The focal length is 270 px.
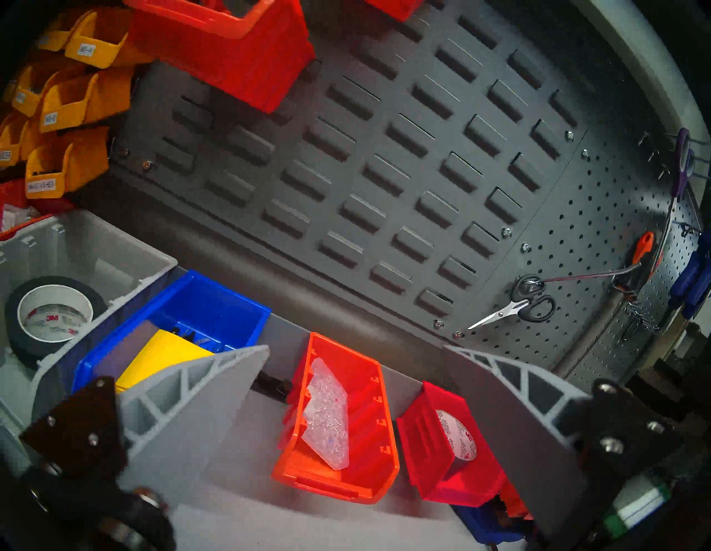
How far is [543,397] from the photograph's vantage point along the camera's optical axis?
0.066 metres

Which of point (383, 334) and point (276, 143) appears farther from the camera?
point (383, 334)

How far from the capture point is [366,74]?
264 millimetres

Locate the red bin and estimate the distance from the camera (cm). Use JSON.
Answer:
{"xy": [450, 454], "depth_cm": 27.8}

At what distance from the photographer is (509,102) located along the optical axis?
10.91 inches

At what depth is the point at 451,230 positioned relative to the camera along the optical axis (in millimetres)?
331

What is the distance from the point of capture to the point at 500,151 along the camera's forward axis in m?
0.298

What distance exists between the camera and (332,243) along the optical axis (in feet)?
1.077

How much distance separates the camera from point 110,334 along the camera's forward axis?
7.08 inches

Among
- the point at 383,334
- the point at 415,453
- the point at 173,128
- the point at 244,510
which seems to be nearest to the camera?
the point at 244,510

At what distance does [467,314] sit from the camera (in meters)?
0.376

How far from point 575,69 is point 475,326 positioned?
0.371 m

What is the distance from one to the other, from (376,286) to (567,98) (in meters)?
0.342

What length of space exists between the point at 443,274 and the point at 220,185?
296 mm

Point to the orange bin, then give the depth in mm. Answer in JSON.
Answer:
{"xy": [367, 430], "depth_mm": 295}

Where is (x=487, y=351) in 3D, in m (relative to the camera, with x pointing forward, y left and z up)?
(0.402, -0.206, -0.115)

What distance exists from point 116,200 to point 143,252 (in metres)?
0.094

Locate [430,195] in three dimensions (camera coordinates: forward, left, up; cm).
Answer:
(31.2, -8.9, 9.6)

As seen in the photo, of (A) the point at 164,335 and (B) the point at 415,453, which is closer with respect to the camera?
(A) the point at 164,335

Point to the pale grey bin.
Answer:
(88, 253)
